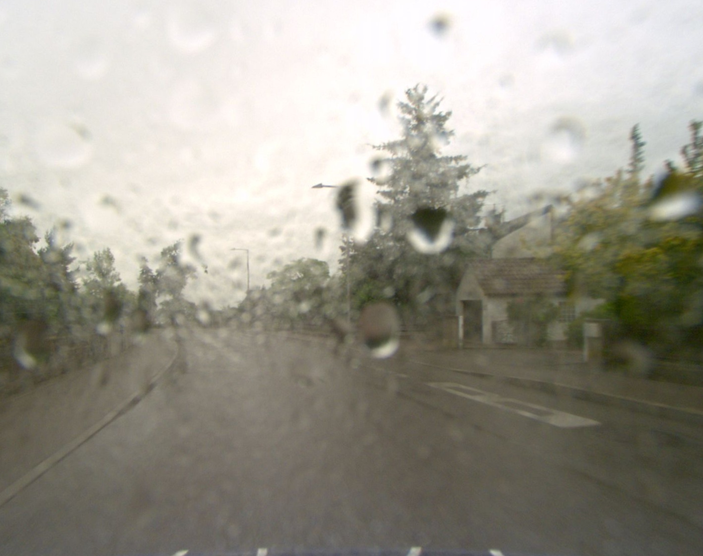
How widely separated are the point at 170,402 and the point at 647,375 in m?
9.92

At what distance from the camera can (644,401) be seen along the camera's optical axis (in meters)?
7.80

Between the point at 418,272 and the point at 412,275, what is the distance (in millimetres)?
446

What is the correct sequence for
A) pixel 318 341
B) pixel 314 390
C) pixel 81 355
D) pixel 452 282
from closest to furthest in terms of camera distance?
pixel 314 390 < pixel 81 355 < pixel 318 341 < pixel 452 282

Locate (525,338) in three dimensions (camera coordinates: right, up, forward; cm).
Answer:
(762, -290, 2266)

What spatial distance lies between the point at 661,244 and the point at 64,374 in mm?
13967

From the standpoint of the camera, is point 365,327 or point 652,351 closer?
point 652,351

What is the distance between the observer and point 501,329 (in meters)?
22.5

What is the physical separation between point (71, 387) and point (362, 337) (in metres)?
16.7

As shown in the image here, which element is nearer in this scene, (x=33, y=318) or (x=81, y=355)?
(x=33, y=318)

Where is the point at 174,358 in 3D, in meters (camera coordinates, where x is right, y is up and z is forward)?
(-7.36, -3.28, 17.37)

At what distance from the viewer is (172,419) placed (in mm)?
7216

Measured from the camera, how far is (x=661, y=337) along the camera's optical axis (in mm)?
10591

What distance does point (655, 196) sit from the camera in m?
11.8

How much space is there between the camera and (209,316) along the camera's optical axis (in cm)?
5840

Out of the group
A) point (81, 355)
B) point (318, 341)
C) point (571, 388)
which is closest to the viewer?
point (571, 388)

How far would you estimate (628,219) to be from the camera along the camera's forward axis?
1050 cm

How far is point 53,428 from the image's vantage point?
6043 mm

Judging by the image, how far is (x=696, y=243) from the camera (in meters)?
9.79

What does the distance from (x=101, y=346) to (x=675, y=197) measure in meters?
16.5

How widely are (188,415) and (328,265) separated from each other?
139ft

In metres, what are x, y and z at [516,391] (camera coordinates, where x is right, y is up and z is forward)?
(3.08, -2.26, 9.51)

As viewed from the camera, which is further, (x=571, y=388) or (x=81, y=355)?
(x=81, y=355)
